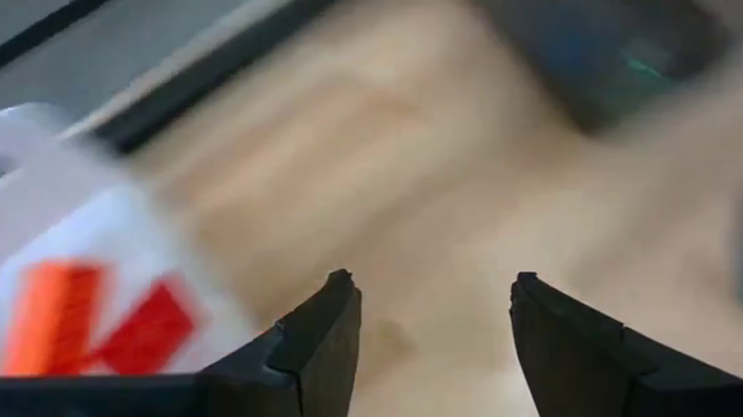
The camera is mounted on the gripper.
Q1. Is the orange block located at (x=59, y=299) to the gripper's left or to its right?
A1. Left

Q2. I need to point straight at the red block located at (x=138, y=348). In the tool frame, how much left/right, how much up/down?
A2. Left: 16.5 centimeters, then down: 10.0 centimeters

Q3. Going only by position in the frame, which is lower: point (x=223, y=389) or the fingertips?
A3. Point (x=223, y=389)

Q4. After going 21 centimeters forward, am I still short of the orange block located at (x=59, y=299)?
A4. No

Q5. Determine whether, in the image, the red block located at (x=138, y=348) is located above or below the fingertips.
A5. Below

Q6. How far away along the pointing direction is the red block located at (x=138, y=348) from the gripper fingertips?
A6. About 10.4 centimeters

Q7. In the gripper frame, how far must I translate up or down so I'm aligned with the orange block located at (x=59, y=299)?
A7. Down: 6.0 centimeters

